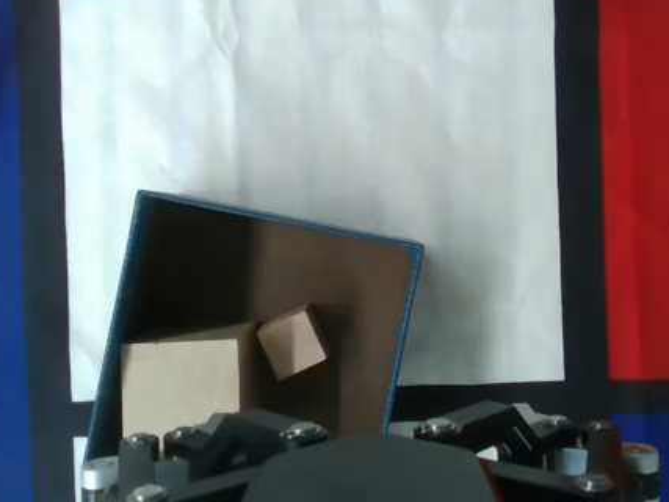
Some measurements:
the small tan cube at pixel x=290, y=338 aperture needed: 31 mm
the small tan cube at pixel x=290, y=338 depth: 396 mm
